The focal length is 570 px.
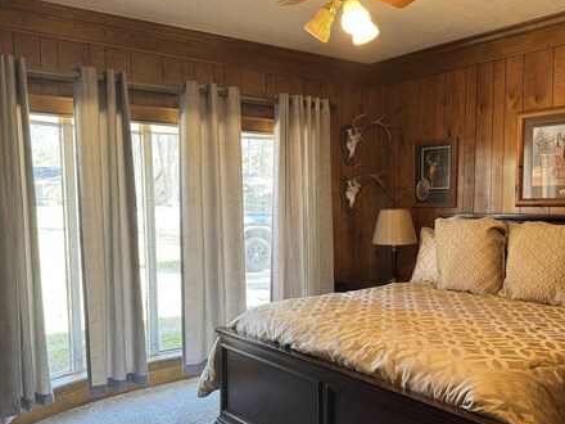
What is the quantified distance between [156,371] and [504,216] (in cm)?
272

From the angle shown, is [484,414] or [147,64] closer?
[484,414]

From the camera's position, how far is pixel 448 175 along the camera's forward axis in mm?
4419

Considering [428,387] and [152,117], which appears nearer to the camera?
[428,387]

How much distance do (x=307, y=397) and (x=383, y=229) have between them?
7.17 feet

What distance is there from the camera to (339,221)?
485 cm

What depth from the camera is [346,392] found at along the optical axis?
2288 mm

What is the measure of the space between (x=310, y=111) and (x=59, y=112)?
1818 mm

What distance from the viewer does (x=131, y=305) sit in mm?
3680

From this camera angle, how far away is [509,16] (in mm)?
3638

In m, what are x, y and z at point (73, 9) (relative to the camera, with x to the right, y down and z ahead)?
(-1.23, -1.19, 3.54)

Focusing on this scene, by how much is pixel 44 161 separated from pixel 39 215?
1.12 feet

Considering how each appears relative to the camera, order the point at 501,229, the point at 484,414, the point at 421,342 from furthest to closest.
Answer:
the point at 501,229
the point at 421,342
the point at 484,414

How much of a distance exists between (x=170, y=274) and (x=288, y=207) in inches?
39.8

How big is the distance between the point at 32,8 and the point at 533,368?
128 inches

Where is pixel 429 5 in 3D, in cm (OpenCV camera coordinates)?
(89, -124, 345)

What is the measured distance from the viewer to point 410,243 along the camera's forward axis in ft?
14.6

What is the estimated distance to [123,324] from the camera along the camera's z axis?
3.67m

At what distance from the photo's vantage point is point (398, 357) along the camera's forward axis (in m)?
2.15

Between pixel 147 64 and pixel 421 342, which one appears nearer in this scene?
pixel 421 342

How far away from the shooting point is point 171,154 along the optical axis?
4.20 m

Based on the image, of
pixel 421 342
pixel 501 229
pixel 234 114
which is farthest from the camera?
pixel 234 114

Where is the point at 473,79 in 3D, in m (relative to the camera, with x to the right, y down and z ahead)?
(1.43, -1.00, 4.24)
